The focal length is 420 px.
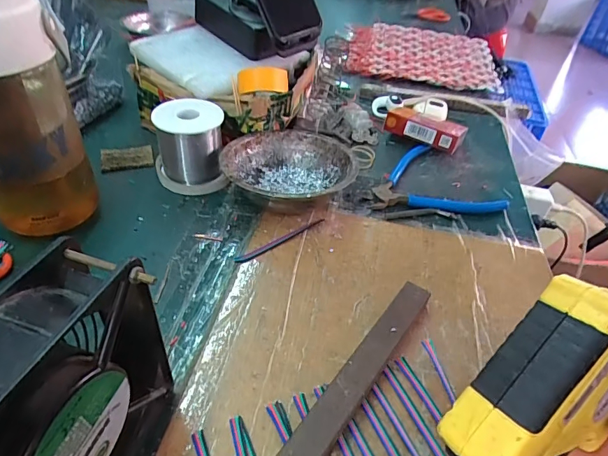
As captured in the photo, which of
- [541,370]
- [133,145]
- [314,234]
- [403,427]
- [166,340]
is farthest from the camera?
[133,145]

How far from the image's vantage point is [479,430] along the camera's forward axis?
0.147 m

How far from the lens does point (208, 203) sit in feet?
1.325

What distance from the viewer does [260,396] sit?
0.850ft

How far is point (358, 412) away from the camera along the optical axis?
256 millimetres

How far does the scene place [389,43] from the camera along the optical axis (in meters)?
0.776

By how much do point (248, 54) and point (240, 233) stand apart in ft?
0.765

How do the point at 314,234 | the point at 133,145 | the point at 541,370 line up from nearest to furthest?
1. the point at 541,370
2. the point at 314,234
3. the point at 133,145

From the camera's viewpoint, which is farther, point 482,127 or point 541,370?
point 482,127

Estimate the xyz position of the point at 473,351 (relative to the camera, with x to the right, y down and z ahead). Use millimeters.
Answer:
(120, 87, 296)

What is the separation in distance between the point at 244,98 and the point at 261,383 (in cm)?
28.4

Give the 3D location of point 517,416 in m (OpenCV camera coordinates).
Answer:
(0.073, 0.064, 0.143)

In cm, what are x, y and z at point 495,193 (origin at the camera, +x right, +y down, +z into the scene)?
(20.7, -3.7, 45.4)

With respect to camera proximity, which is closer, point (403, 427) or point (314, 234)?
point (403, 427)

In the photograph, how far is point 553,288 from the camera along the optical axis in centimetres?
15.9

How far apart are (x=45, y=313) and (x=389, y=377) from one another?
204 mm

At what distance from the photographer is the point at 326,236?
37.7cm

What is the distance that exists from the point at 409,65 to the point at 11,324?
690mm

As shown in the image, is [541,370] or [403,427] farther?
[403,427]

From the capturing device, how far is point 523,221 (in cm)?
42.1

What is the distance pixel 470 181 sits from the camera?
0.466m

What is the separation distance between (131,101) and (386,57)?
423 mm

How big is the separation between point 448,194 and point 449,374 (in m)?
0.216
